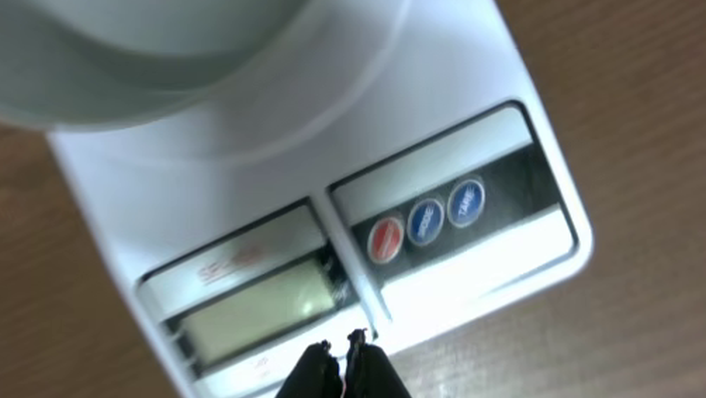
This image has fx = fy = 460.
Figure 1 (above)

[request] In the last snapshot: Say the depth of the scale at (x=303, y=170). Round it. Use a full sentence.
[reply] The scale at (x=303, y=170) has a depth from the camera of 15 cm.
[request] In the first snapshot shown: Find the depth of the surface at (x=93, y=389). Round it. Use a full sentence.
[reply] The surface at (x=93, y=389) has a depth from the camera of 18 cm.
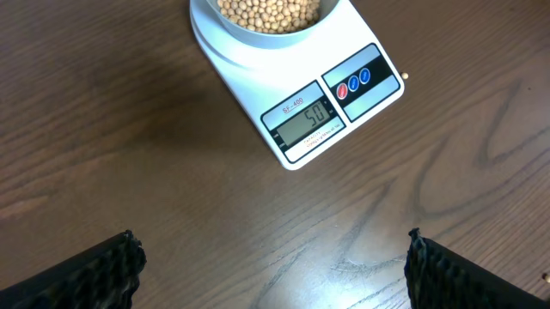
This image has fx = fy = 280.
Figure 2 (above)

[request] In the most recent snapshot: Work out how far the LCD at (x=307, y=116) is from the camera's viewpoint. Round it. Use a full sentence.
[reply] From the look of it, the LCD at (x=307, y=116) is 27 cm from the camera.
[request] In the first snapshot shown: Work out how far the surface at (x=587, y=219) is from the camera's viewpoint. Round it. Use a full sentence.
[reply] The depth of the surface at (x=587, y=219) is 15 cm.
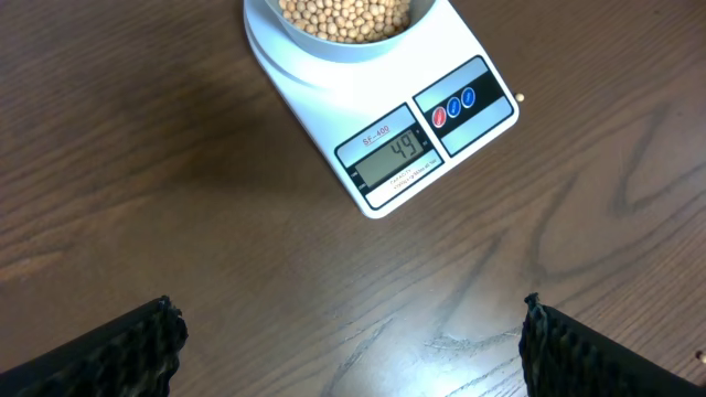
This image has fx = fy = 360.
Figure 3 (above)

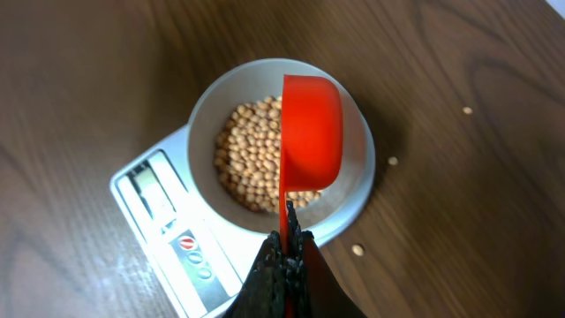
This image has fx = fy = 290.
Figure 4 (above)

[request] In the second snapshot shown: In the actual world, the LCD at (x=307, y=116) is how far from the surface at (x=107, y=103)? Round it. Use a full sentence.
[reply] The direct distance between the LCD at (x=307, y=116) and the surface at (x=107, y=103) works out to 20 cm.
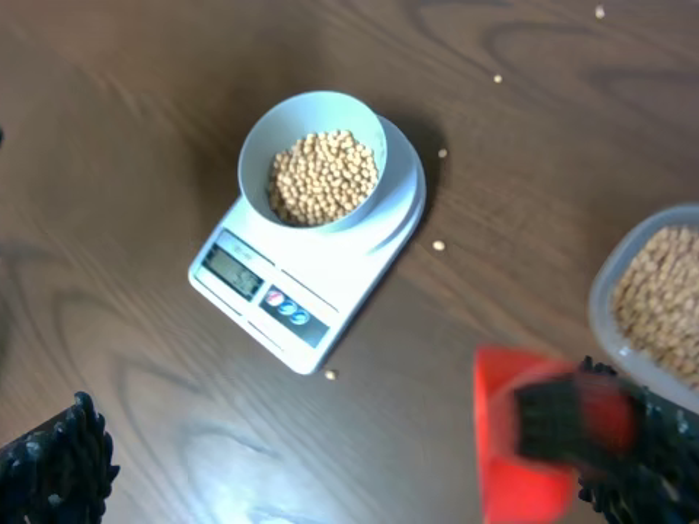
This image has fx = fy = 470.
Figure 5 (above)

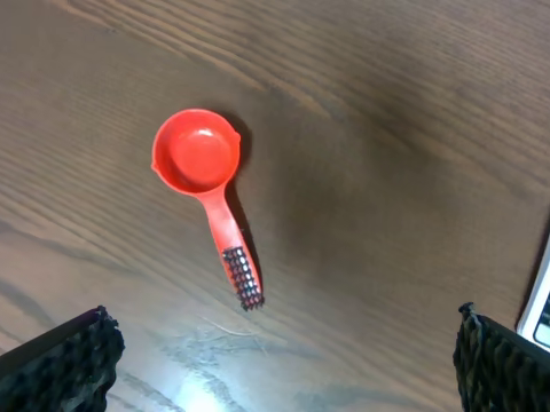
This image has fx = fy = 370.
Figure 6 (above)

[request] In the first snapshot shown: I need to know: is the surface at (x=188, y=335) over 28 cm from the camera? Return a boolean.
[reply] false
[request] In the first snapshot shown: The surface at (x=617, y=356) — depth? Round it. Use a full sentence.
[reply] The surface at (x=617, y=356) is at a depth of 16 cm.
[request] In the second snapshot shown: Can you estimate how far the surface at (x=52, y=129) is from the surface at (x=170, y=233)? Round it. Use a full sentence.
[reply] In the real scene, the surface at (x=170, y=233) and the surface at (x=52, y=129) are separated by 15 cm, point to point.
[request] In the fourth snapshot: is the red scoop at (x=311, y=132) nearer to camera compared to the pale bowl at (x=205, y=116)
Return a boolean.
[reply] true
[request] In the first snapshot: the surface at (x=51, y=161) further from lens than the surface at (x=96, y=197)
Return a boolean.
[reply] true
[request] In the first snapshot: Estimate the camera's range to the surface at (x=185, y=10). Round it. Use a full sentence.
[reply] In camera coordinates, the surface at (x=185, y=10) has a depth of 14 cm.
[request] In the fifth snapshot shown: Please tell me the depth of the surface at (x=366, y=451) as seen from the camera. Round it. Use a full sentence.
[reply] The distance between the lens and the surface at (x=366, y=451) is 37 cm.
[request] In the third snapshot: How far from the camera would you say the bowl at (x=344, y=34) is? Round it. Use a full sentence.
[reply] The depth of the bowl at (x=344, y=34) is 24 cm.
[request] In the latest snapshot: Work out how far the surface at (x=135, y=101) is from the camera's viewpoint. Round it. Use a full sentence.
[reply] The surface at (x=135, y=101) appears at a camera distance of 32 cm.
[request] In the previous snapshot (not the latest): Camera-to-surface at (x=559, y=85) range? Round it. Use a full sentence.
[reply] The surface at (x=559, y=85) appears at a camera distance of 43 cm.
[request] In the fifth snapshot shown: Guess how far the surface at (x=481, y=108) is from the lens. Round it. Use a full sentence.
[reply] From the lens, the surface at (x=481, y=108) is about 44 cm away.
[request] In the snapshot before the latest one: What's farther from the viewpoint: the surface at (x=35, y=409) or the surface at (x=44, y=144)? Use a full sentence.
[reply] In terms of distance to the camera, between the surface at (x=35, y=409) and the surface at (x=44, y=144) the larger belongs to the surface at (x=44, y=144).
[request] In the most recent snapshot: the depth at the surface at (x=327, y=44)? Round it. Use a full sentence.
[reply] The depth at the surface at (x=327, y=44) is 33 cm.
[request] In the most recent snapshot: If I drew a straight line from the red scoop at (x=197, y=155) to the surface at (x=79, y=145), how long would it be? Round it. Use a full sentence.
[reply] Going straight from the red scoop at (x=197, y=155) to the surface at (x=79, y=145) covers 10 cm.
